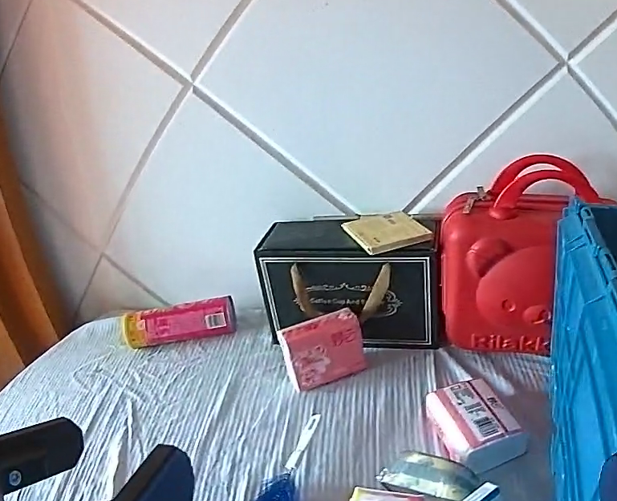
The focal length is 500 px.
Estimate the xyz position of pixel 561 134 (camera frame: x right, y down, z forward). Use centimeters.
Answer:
(38.4, -19.2, 68.2)

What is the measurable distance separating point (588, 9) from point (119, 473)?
960mm

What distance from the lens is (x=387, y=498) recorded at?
47.5cm

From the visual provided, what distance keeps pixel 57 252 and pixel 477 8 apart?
97.0 centimetres

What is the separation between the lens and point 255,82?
76.7cm

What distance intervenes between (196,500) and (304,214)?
0.497 metres

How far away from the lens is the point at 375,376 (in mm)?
730

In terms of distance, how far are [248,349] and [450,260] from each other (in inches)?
15.04

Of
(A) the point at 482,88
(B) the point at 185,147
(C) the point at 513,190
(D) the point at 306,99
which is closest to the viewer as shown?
(C) the point at 513,190

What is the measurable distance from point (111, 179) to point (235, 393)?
484 millimetres

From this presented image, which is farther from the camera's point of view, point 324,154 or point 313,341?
point 324,154

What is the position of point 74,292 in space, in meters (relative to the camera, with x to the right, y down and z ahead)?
(-0.562, 0.085, 1.079)

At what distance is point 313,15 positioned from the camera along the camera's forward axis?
696 mm

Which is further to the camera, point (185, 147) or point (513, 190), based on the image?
point (185, 147)

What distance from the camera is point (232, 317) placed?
872 mm

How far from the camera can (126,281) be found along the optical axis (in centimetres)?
102.4

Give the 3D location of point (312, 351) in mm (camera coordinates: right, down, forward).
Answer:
(5, 146, 705)

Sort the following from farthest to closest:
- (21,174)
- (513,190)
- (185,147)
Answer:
1. (21,174)
2. (185,147)
3. (513,190)

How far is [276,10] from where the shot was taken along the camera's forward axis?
704 mm

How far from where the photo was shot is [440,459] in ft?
1.582

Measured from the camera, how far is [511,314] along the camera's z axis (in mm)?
646

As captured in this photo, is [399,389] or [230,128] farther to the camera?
[230,128]

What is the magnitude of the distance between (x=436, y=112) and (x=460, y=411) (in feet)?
1.456
